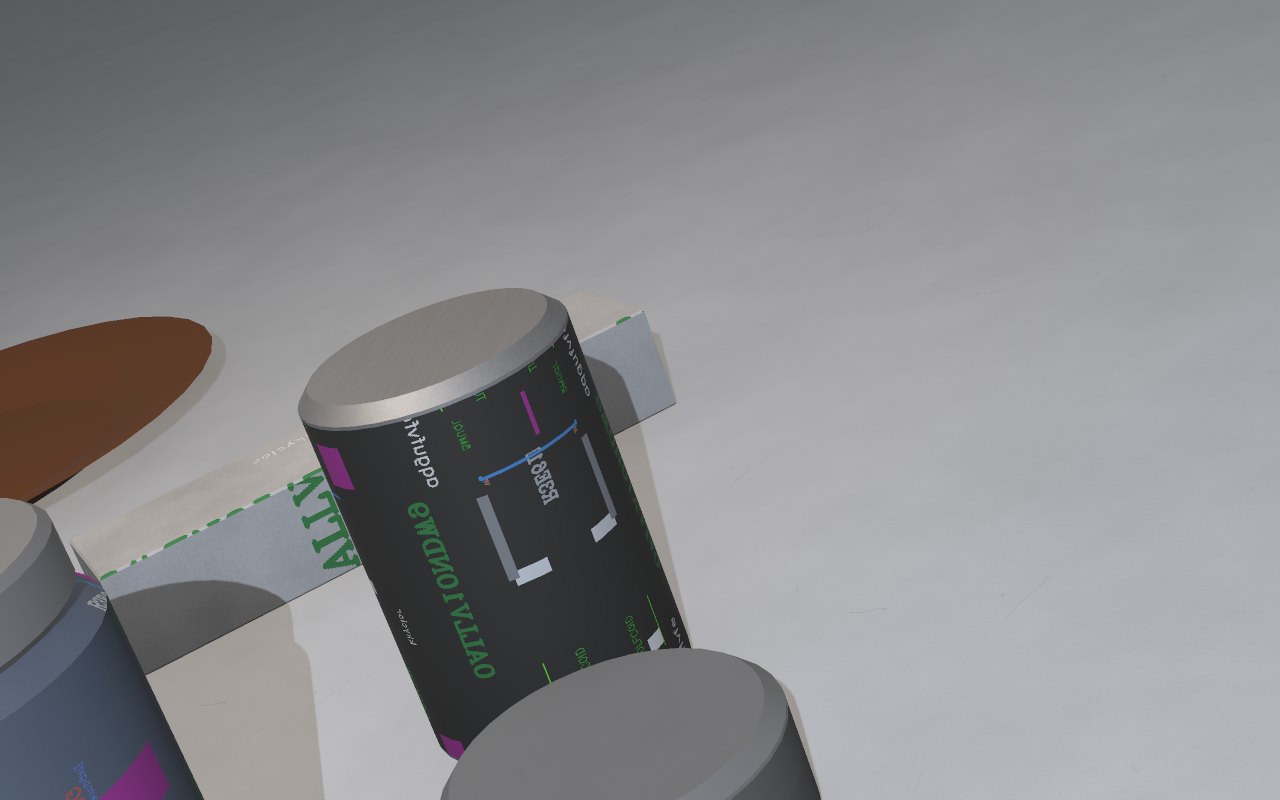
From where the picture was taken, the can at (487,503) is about 55.8 cm away.
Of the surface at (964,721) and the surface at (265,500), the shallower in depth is the surface at (964,721).
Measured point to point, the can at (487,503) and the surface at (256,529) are 19.9 cm apart.
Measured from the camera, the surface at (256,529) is 73.6 cm away.
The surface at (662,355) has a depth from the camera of 84.3 cm.
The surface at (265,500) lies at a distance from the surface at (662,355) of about 17.6 cm.
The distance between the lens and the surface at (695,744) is 50.4 cm.
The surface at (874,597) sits 61.5 cm from the camera.
